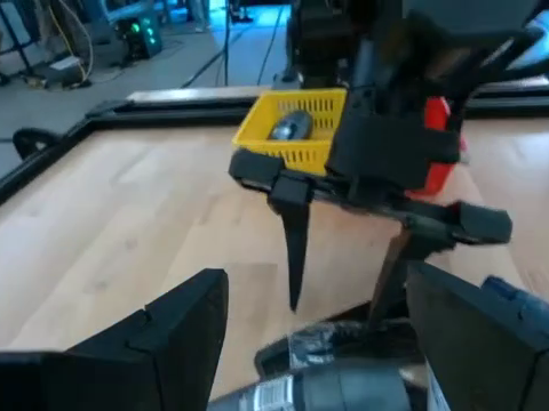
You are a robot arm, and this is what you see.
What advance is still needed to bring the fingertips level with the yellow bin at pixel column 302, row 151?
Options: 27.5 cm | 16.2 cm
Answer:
27.5 cm
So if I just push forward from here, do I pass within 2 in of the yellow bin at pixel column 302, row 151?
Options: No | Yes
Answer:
Yes
